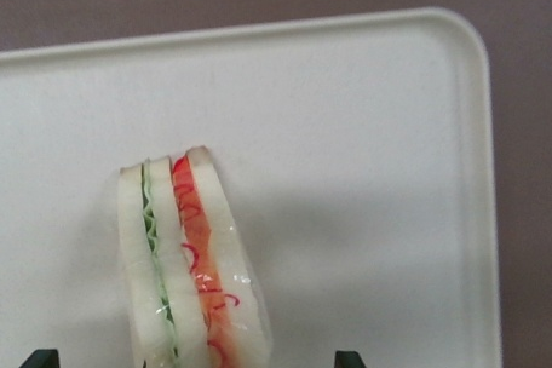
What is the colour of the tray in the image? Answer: The tray is an off-white colour.
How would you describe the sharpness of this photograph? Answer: The photograph is somewhat soft and grainy, with limited fine detail.
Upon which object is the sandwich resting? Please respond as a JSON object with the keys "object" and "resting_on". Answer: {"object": "sandwich", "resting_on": "tray"}
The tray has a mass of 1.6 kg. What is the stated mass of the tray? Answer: The stated mass of the tray is 1.6 kg.
